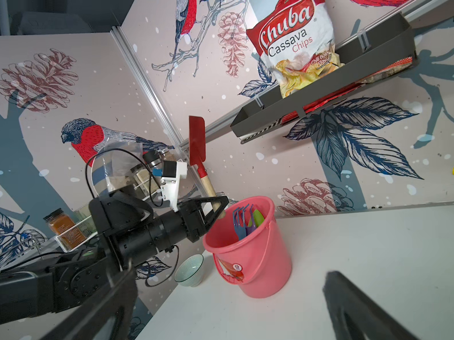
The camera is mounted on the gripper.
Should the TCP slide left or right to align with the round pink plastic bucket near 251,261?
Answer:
Right
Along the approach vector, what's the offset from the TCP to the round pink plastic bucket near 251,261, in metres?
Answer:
Approximately 0.242 m
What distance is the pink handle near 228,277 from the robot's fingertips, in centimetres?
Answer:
Approximately 44.1 cm
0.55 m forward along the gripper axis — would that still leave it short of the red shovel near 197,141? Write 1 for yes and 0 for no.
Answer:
0
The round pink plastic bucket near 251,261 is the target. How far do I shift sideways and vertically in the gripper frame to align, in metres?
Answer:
Right 0.045 m, then down 0.278 m
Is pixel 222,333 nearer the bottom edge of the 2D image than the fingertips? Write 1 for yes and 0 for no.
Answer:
1
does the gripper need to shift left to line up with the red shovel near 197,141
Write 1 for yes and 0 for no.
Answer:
1
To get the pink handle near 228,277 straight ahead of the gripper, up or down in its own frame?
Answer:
Down
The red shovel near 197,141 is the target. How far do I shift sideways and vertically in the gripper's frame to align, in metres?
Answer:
Left 0.068 m, then down 0.038 m
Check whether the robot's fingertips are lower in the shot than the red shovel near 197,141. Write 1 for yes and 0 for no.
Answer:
1
